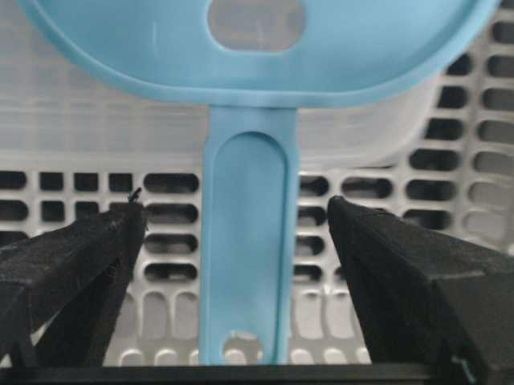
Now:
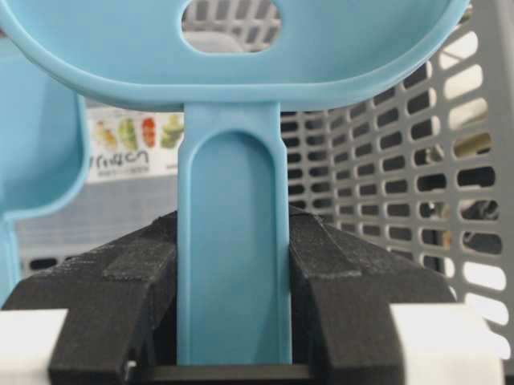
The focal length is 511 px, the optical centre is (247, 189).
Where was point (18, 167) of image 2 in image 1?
out of view
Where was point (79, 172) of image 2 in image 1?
out of view
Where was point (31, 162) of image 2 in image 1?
out of view
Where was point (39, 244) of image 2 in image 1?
out of view
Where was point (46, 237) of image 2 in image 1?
out of view
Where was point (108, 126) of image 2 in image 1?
out of view
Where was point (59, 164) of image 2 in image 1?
out of view
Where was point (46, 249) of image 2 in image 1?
out of view
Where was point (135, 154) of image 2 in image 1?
out of view
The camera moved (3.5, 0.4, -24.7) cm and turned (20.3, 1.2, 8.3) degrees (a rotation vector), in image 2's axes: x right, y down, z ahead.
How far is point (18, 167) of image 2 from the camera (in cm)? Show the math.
Match in image 1: out of view, so can't triangulate
Depth by eye: about 34.8 cm
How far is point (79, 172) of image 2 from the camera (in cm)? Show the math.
Match in image 1: out of view, so can't triangulate
Depth by eye: about 34.6 cm
